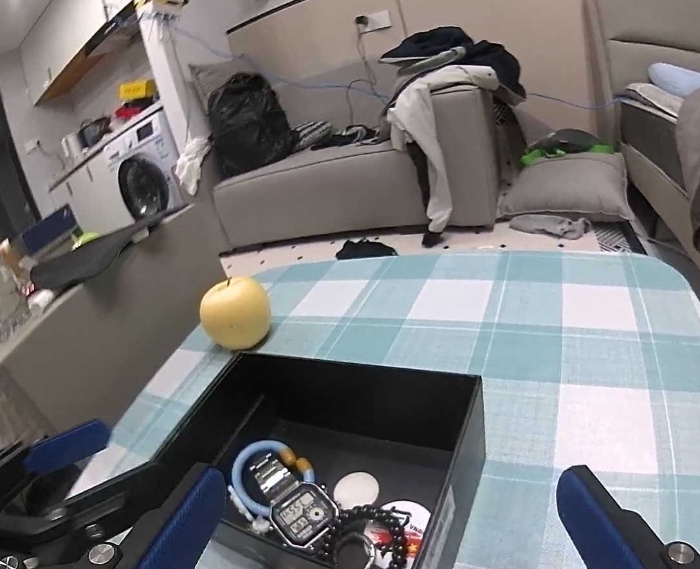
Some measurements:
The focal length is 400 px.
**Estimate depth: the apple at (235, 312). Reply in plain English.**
I'd estimate 37.9 cm.

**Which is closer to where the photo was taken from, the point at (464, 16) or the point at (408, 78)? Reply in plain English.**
That's the point at (408, 78).

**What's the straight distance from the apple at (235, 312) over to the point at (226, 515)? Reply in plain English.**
Estimated: 19.8 cm.

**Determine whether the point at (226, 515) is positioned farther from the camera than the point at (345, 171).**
No.

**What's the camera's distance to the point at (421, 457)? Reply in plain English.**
I'd say 23.6 cm.

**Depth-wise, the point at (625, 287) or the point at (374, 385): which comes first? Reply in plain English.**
That would be the point at (374, 385).

